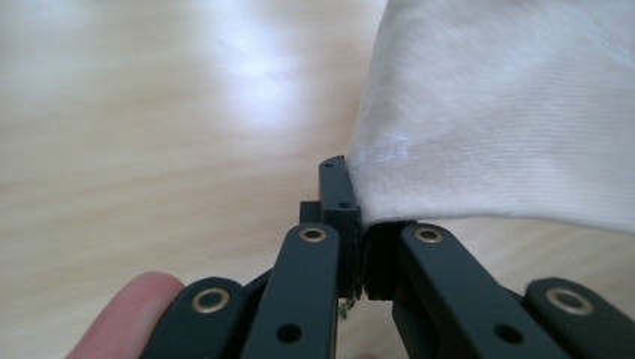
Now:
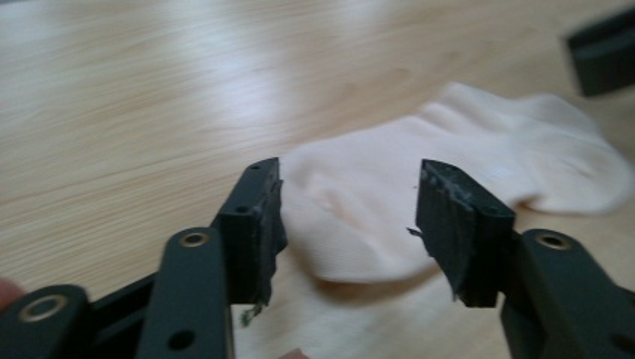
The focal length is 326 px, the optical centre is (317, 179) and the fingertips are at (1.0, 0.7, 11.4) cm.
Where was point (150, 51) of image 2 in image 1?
[174, 49]
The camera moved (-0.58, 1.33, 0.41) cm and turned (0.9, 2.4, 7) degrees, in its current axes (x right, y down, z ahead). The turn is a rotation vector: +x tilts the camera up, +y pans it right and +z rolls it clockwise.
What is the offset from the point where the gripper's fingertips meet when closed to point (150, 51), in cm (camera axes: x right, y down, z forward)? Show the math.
In image 1: (174, 49)
Lens distortion: small
With the camera's turn undone = (174, 49) rotated by (-0.9, -2.4, -7) degrees = (143, 72)
Shift in y = 72 - 51 = 21 px
Pixels from centre = 72 - 179 = -107 px
Depth = (focal length * move down - pixels from centre * move ahead) / shift = (326 * 1.33 - (-107) * 0.41) / 21 = (433.58 - (-43.87)) / 21 = 477.45 / 21 = 22.7 cm
Right of the camera ≈ -11.7 cm
Down from the camera ≈ -9.1 cm
From the fingertips = (right, down, depth) - fingertips = (-11.7, -9.1, 22.7) - (1.0, 0.7, 11.4) = (-12.7, -9.8, 11.3) cm
Between the fingers? no
